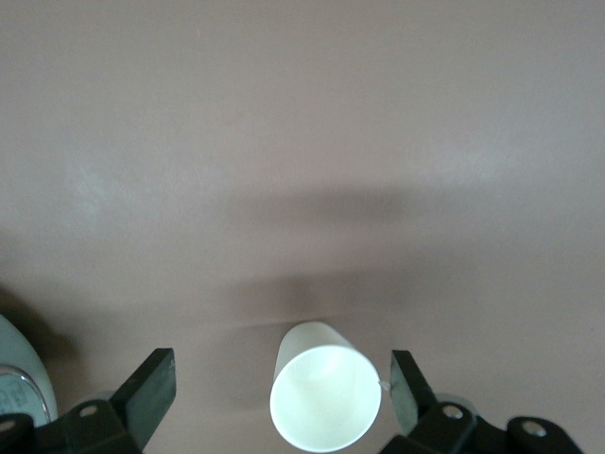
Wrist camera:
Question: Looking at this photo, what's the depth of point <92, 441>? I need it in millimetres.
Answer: approximately 88 mm

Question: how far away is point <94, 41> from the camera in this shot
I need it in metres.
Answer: approximately 0.287 m

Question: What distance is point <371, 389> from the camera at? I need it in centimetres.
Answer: approximately 25.6 cm

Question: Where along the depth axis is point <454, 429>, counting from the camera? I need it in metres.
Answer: approximately 0.096 m

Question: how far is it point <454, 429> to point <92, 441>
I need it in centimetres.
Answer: approximately 9.2 cm

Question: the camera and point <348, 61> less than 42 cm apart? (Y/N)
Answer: Y

